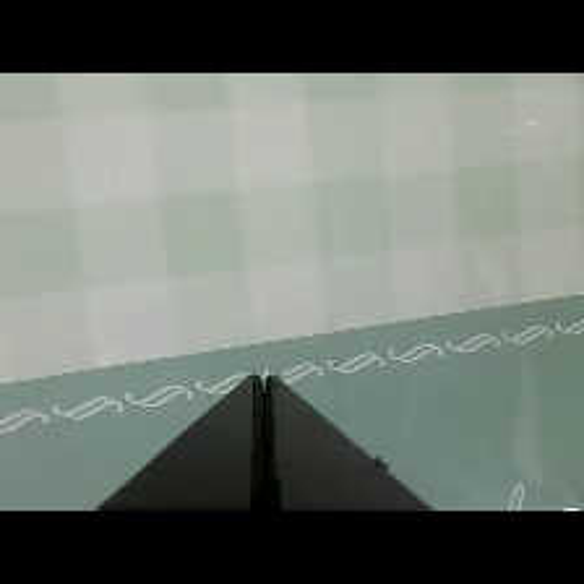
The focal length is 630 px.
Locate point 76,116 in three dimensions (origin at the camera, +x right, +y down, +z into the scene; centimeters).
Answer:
(-9.0, -8.6, 28.7)

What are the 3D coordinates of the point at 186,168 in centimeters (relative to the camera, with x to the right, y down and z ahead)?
(-4.1, -6.5, 30.2)

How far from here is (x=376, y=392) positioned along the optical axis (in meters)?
0.34

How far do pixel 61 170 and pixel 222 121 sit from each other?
7.9 cm

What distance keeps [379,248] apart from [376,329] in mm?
43

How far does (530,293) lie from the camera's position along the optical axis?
357mm

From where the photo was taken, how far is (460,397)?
353 mm

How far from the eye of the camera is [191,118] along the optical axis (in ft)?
0.98

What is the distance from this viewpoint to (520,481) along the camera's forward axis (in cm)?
36.7

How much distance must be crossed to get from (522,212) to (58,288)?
0.819 feet

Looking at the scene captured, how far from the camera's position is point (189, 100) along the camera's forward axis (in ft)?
0.98

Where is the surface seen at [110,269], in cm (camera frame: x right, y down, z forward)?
(-7.7, -1.5, 29.9)

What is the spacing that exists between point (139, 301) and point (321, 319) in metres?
0.09

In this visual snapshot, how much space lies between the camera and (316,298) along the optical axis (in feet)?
1.07

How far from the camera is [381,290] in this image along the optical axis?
33.4 centimetres

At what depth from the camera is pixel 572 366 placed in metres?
0.37

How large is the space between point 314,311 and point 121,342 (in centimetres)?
9.9

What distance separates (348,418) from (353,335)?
0.04 m
